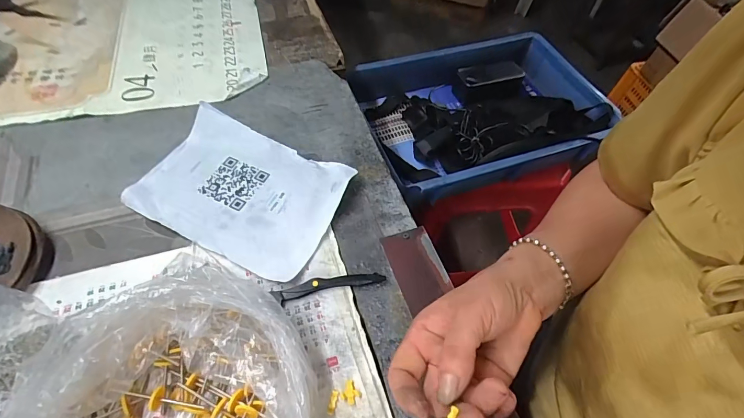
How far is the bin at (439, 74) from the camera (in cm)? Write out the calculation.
Opposite edges: (395, 175), (616, 108)
Physical size ≈ 41.4 cm
Apparent size = √((616 − 395)² + (175 − 108)²) = 231 px
Focal length ≈ 390 px
Depth = focal length × physical size ÷ apparent size = 390 × 41.4 ÷ 231 = 69.9 cm
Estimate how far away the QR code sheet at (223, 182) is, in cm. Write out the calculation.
Opposite edges: (151, 168), (315, 252)
Physical size ≈ 19.6 cm
Apparent size = √((315 − 151)² + (252 − 168)²) = 184 px
Depth = focal length × physical size ÷ apparent size = 390 × 19.6 ÷ 184 = 41.5 cm
